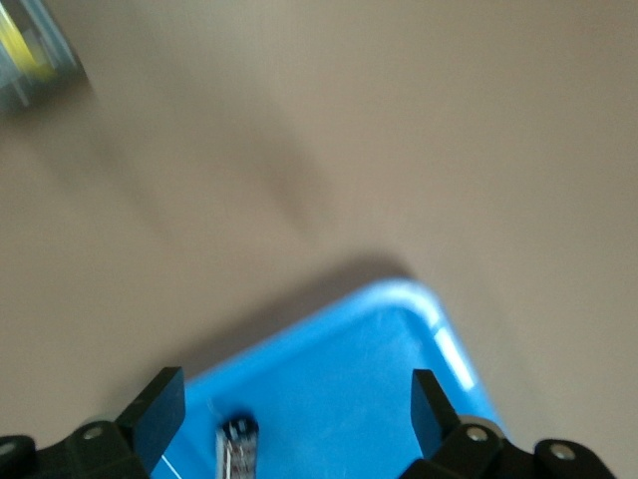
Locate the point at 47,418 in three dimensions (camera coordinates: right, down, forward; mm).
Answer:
(-205, 131, 286)

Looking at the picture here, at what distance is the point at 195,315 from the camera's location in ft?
0.895

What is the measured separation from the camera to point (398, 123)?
0.249m

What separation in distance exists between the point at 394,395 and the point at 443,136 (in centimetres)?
19.0

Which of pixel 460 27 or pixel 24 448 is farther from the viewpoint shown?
pixel 460 27

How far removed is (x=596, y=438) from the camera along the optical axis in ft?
1.014

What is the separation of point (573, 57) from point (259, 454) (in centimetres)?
35.5

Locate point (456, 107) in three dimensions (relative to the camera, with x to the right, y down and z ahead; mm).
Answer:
(87, -88, 249)

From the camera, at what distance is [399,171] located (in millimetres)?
256

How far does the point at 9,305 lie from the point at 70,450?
0.227 meters

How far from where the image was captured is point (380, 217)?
263mm

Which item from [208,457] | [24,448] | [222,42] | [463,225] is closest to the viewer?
[24,448]

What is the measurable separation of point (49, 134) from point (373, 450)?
319 millimetres

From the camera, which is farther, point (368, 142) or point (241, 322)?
point (241, 322)

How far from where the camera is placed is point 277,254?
0.871ft

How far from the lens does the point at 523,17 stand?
238 millimetres

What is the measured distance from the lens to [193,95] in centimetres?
24.1

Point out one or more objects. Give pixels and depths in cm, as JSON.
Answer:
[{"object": "tray floor", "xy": [379, 359], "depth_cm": 28.2}]
